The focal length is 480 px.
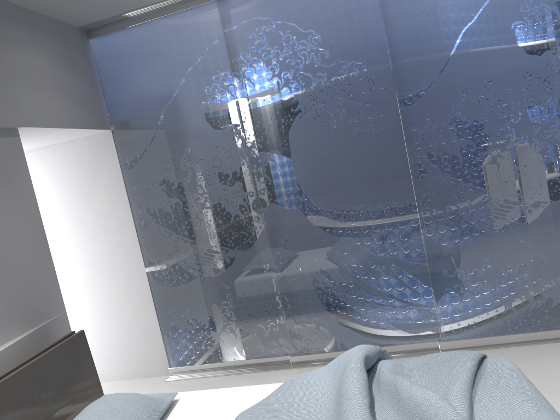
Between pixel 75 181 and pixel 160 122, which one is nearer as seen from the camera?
pixel 160 122

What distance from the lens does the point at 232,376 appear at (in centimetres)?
365

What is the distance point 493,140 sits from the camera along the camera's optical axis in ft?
10.0

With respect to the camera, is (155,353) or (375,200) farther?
(155,353)

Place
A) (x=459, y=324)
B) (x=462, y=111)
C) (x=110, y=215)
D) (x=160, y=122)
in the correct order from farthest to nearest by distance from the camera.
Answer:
(x=110, y=215) > (x=160, y=122) > (x=459, y=324) > (x=462, y=111)

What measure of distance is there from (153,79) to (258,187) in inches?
43.8

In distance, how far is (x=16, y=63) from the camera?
111 inches

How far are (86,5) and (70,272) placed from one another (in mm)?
2065

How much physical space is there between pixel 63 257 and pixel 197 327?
1.26 metres

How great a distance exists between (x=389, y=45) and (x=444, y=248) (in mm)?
1369

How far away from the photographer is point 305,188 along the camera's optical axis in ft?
11.1

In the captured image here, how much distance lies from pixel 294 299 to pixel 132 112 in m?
1.83

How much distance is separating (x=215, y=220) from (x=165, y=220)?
401mm

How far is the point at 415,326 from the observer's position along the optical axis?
3.36 m

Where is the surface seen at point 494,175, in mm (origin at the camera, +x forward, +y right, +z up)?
(3081, 1364, 221)

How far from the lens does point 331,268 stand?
3436 mm

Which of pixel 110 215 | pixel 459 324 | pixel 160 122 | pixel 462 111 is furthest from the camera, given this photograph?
pixel 110 215

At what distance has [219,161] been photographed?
3.53m

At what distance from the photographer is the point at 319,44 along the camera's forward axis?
3.22m

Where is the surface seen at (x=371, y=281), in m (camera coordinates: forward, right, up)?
(3.38, 0.64, -0.50)

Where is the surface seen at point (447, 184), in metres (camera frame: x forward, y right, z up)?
(3.15, 1.09, 0.17)

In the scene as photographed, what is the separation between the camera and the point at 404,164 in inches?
127
